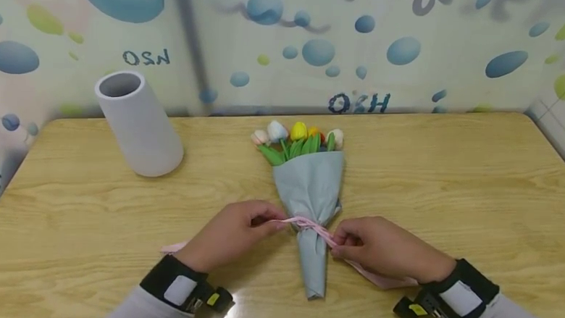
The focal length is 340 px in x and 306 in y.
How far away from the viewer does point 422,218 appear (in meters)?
0.564

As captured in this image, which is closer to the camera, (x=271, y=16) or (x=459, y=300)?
(x=459, y=300)

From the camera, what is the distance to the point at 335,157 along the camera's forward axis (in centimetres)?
58.2

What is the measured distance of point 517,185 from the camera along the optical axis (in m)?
0.601

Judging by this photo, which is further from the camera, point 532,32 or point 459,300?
point 532,32

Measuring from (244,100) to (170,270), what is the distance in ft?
1.306

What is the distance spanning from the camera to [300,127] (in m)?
0.647

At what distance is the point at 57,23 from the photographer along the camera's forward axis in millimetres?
531

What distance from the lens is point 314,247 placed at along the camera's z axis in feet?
1.620

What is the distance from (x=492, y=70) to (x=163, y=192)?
0.619 meters

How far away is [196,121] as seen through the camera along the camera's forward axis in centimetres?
69.6

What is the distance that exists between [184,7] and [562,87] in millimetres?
701

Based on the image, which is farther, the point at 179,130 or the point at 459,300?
the point at 179,130

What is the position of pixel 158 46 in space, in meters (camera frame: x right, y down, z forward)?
(-0.210, -0.212, 0.566)

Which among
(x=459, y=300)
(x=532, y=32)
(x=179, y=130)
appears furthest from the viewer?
(x=179, y=130)

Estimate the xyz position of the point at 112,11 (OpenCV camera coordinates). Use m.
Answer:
(-0.257, -0.248, 0.500)

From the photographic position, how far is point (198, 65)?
1.982 feet

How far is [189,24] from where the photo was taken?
53.2 cm

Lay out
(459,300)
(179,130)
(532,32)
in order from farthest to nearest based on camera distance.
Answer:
(179,130), (532,32), (459,300)

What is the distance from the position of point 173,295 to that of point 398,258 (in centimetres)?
26.2

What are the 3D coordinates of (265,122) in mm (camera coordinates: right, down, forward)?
(-35, -82, 687)

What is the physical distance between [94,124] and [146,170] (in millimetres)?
219

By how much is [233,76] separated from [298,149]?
201mm
